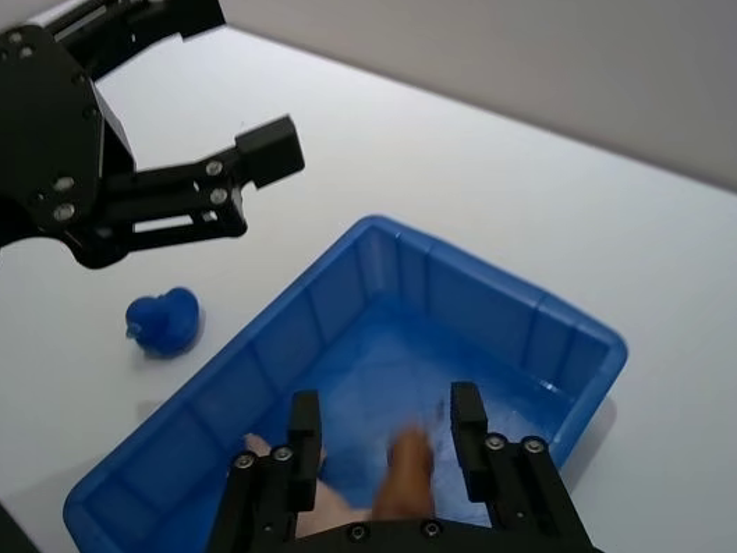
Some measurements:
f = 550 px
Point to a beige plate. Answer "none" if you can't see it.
none

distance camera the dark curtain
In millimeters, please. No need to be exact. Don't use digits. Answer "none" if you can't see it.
none

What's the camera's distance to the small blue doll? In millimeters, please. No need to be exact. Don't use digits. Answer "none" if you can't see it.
Three hundred eighty millimetres

